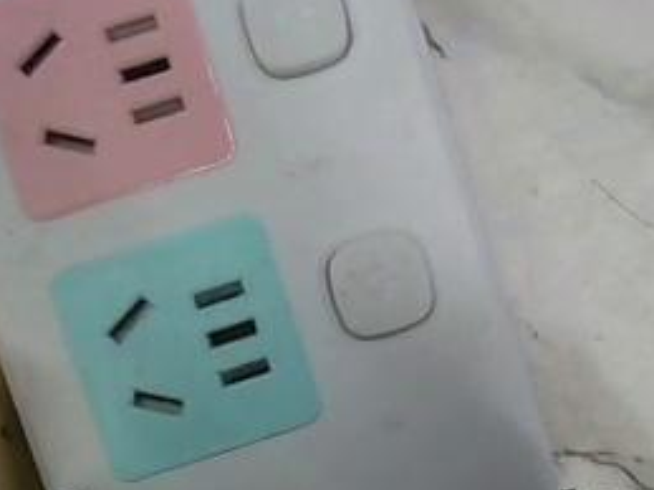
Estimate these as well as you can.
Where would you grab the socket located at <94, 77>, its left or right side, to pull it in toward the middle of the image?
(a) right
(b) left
a
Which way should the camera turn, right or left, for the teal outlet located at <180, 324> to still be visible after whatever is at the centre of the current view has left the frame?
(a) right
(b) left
b
